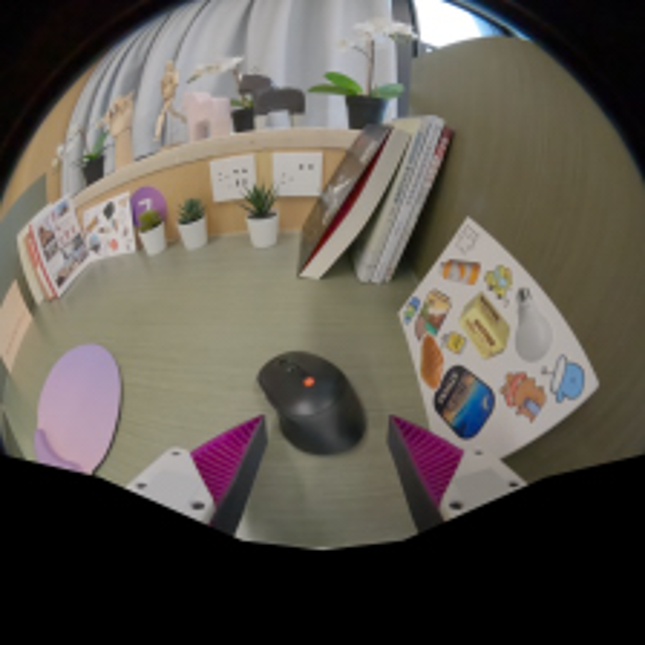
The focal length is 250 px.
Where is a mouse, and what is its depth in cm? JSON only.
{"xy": [318, 410], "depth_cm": 18.3}
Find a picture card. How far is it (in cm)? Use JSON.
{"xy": [496, 361], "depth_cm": 15.8}
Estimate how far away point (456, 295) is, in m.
0.221
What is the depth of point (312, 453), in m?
0.182
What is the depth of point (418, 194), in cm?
26.6
